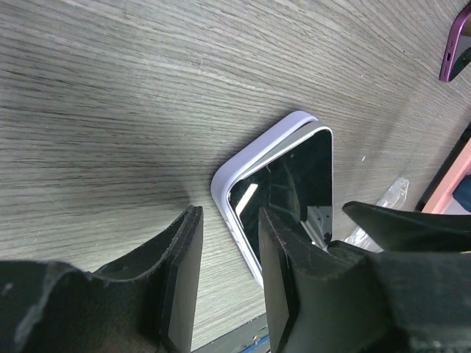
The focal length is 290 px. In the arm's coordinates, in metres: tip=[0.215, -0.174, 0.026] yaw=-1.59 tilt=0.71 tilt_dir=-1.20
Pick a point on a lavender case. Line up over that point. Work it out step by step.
Lavender case: pixel (219, 193)
Spot straight below the gripper: (227, 211)
Offset right in the picture ≈ -0.001 m
Offset up in the picture ≈ 0.010 m
Picture right, in the arm's axes = (cos(yaw), sin(yaw)) = (cos(-1.59), sin(-1.59)) = (-0.019, -1.000)
Picture up, in the arm's axes = (-sin(yaw), cos(yaw)) = (1.000, -0.019)
Move = offset right * picture right + offset up * picture up = -0.001 * (-0.019, -1.000) + 0.010 * (1.000, -0.019) = (0.010, 0.001) m
Goal = tip + move = (0.215, -0.174) + (0.010, 0.001) = (0.225, -0.173) m
Distance to move = sqrt(0.010^2 + 0.001^2) = 0.010 m
Lined up before moving (within 0.02 m)? 0.010 < 0.02, so yes
